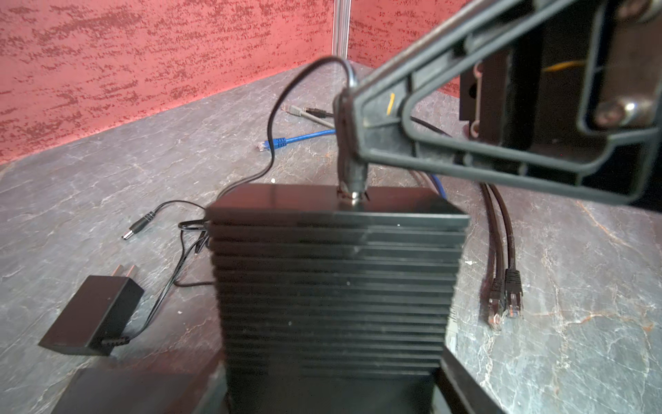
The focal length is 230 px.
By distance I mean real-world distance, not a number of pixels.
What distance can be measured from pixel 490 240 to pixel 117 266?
0.392 metres

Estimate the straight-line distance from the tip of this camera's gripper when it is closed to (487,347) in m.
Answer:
0.175

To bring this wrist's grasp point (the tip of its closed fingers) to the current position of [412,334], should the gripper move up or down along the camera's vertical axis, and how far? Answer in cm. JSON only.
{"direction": "up", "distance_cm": 1.8}

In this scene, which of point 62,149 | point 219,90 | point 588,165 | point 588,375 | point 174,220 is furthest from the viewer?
point 219,90

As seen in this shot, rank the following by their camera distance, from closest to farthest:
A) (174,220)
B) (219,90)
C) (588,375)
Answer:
1. (588,375)
2. (174,220)
3. (219,90)

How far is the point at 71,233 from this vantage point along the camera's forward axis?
0.810 feet

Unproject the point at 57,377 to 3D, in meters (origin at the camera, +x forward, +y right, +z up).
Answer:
(0.167, -0.195, -0.116)

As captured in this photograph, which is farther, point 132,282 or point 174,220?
point 174,220

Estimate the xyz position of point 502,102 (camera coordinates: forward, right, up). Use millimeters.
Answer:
(79, 60, 33)

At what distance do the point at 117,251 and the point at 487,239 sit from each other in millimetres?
397

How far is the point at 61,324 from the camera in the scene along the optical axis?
0.546 ft

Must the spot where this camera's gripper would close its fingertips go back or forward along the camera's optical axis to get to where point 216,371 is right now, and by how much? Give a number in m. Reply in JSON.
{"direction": "back", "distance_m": 0.026}

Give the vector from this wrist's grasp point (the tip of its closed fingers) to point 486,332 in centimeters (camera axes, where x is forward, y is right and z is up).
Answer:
(10.6, 13.7, -5.1)

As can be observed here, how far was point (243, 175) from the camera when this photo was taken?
0.321 meters

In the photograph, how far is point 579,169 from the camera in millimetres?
62

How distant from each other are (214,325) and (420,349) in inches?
7.31

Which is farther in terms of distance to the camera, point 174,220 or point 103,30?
point 103,30

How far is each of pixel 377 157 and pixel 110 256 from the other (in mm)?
293

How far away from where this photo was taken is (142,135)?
1.218ft

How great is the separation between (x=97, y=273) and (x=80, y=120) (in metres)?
0.299

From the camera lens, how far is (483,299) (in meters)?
0.219

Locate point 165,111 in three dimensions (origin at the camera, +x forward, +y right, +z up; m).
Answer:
(0.422, -0.296, 0.159)

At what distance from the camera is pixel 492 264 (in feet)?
0.804

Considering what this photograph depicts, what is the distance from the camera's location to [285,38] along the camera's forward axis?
56.9 centimetres

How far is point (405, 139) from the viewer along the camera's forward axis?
6.1 cm

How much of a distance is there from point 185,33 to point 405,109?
20.67 inches
